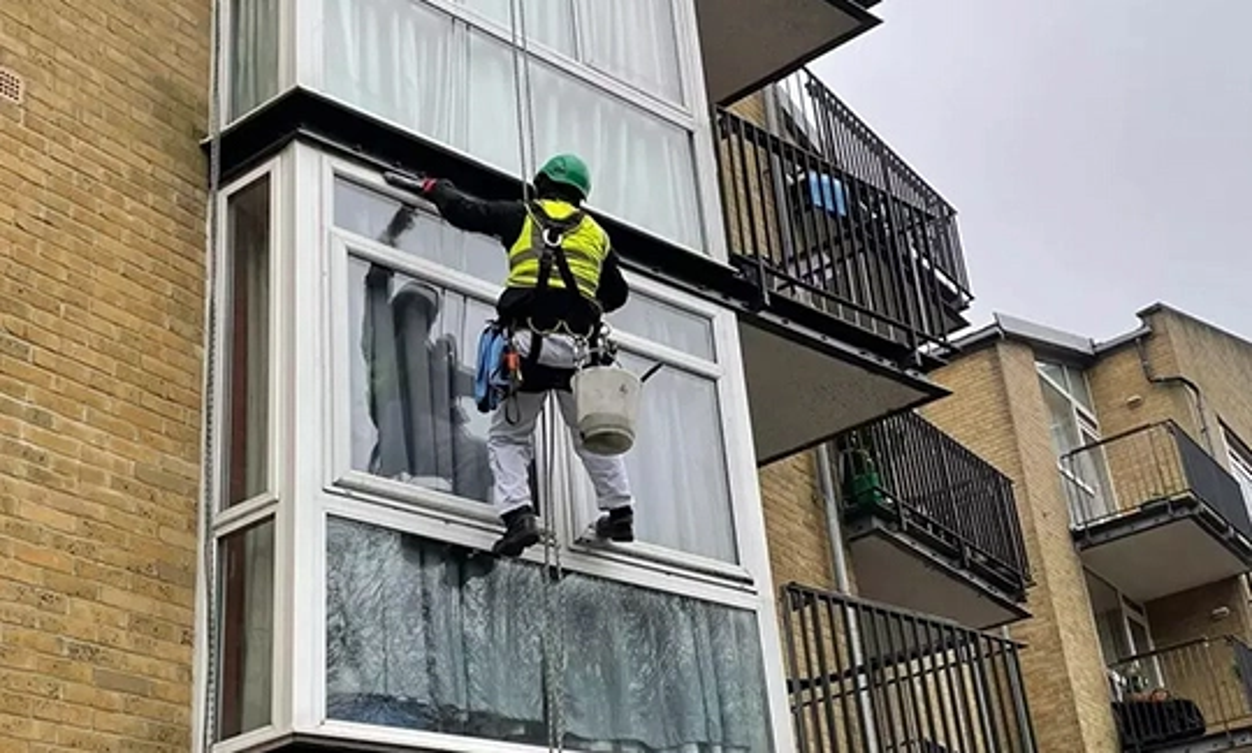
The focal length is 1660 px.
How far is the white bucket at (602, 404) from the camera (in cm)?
600.8
